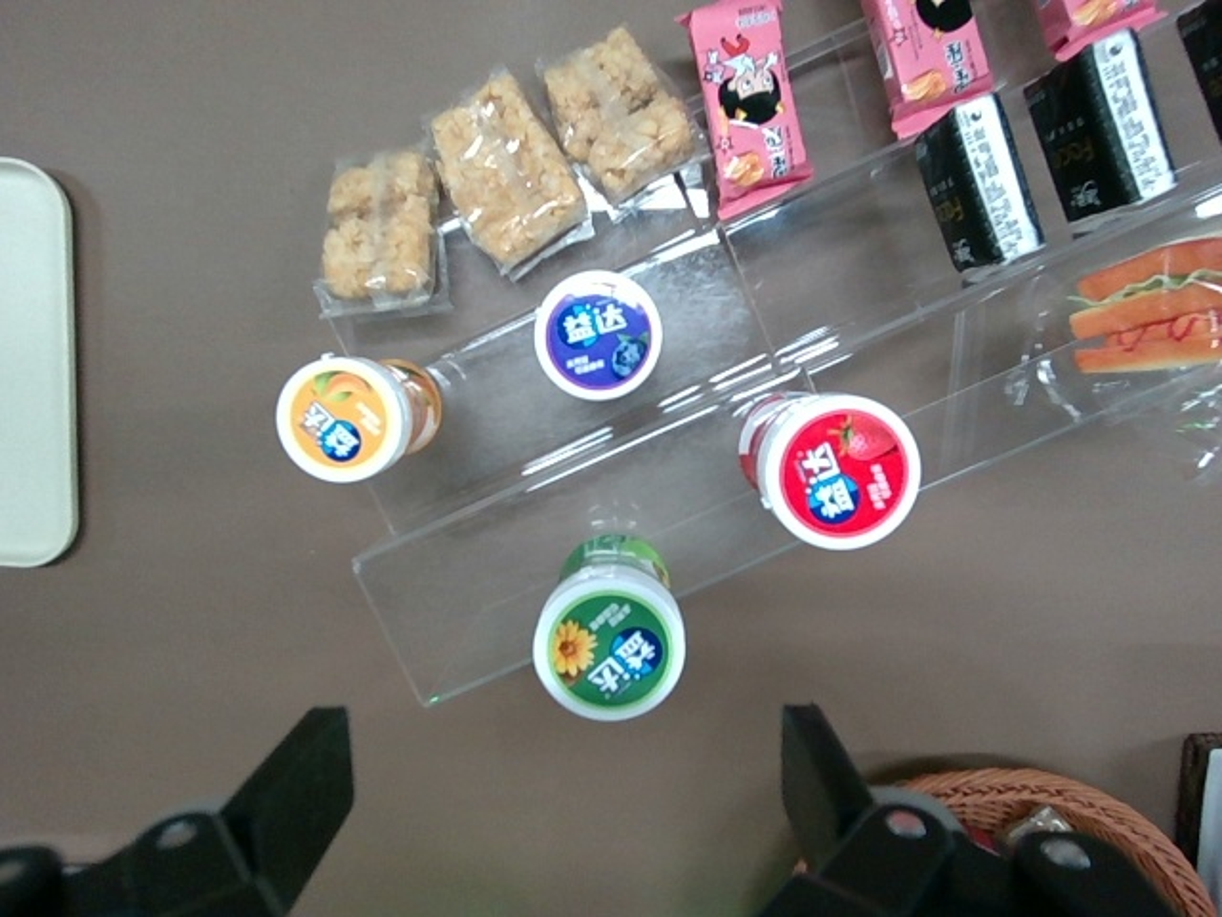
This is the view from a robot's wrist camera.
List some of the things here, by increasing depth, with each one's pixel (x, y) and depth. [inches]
1. red-labeled white jar: [839, 470]; 10.1 in
2. green-labeled white jar: [610, 646]; 10.5 in
3. packaged sandwich: [1159, 308]; 11.6 in
4. blue-labeled white jar: [598, 335]; 12.4 in
5. black snack packet: [1095, 117]; 13.1 in
6. black snack packet: [970, 169]; 13.1 in
7. pink snack packet: [930, 54]; 15.8 in
8. pink snack packet: [755, 132]; 16.0 in
9. brown wicker basket: [993, 799]; 18.0 in
10. white plastic tray: [39, 478]; 19.5 in

